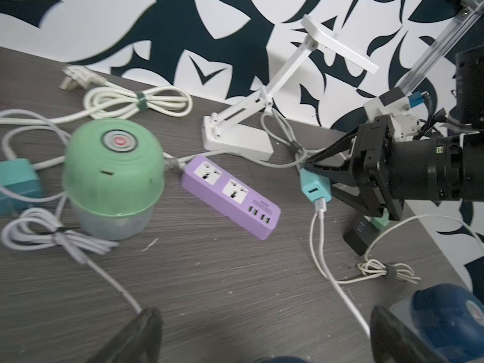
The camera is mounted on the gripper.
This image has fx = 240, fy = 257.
How much should the hand move in the plane perpendicular to the gripper's axis to point right at the mint green grinder at (114,165)? Round it. Answer: Left by 13 cm and up by 1 cm.
sideways move needed to align with the purple power strip at (208,182)? Round it. Answer: Left by 8 cm.
distance from fingertips to the teal plug adapter at (315,184)? Round it. Answer: 21 cm.
Along the gripper's pointing direction, would the purple power strip at (208,182) lie beyond a 40 cm advance? Answer: Nope.
Ignoring left-right and up-down, how far ahead of the fingers along the gripper's axis is the mint green grinder at (114,165)? Round it. Answer: 13 cm.
